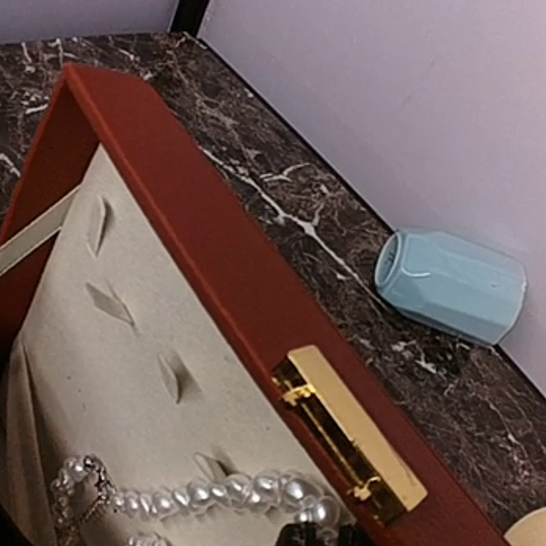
Imagine arms parked at each side of the frame. Which arm, right or left, would need to stretch more to reach the pale blue cup? -> Left.
Starting from the middle of the photo, should the arm slide left or right to avoid the pale blue cup? -> Left.
